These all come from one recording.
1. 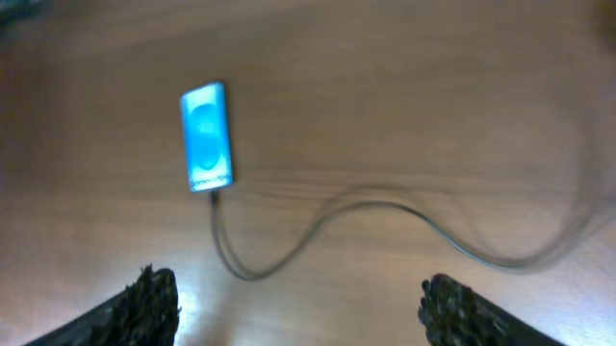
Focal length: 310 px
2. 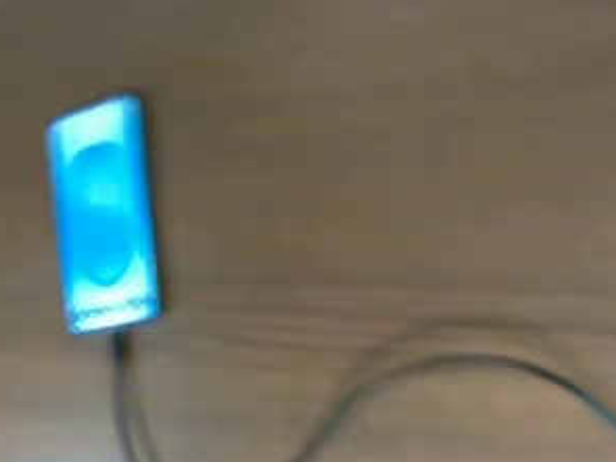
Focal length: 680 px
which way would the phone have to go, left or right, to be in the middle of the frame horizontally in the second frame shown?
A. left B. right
B. right
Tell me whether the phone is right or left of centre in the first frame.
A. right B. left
B. left
